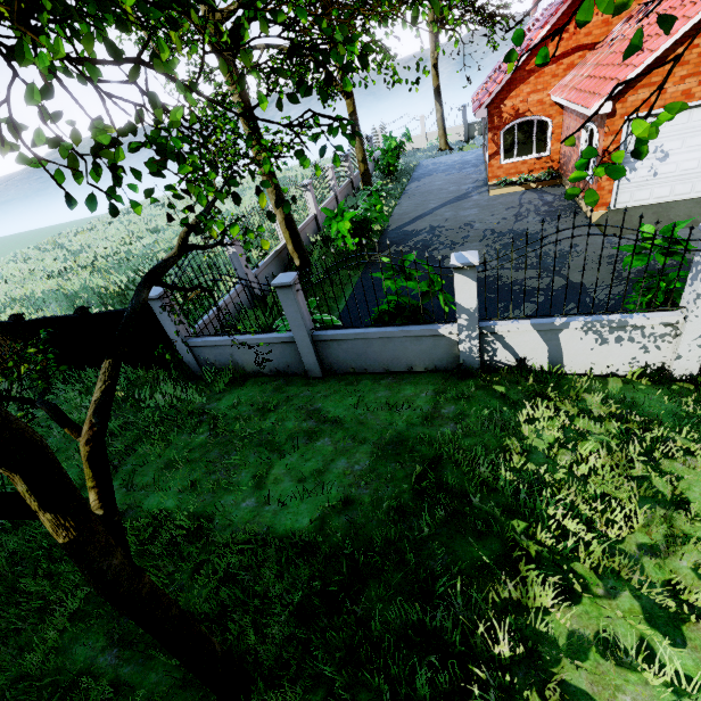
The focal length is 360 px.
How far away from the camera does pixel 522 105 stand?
15.1 meters

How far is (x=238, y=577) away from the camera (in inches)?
179

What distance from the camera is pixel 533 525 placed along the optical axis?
4445mm

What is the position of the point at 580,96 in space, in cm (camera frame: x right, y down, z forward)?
(704, -777, 1113)

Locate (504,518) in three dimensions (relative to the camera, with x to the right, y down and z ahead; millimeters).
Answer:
(1906, 2076, 4529)

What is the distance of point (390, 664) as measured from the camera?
143 inches

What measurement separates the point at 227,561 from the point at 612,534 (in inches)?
190

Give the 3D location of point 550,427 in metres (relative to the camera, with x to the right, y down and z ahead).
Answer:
(3.06, 1.18, 5.60)

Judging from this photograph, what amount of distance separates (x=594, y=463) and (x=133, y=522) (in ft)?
22.6

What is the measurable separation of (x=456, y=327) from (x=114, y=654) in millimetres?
6694

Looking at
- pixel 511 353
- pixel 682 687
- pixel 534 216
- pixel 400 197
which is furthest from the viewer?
pixel 400 197

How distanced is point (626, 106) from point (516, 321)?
8464 millimetres

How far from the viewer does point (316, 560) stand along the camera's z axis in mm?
4768

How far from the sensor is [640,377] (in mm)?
6269

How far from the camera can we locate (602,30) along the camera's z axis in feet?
43.6

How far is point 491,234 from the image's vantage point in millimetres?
12890

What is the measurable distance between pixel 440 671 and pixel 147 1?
501cm

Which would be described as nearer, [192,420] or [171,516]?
[171,516]

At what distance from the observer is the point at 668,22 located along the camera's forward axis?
6.04ft

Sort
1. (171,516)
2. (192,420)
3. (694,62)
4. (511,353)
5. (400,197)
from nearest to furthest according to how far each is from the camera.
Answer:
1. (171,516)
2. (511,353)
3. (192,420)
4. (694,62)
5. (400,197)

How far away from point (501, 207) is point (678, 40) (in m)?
6.51

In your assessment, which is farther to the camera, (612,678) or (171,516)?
(171,516)

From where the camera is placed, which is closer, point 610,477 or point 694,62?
point 610,477
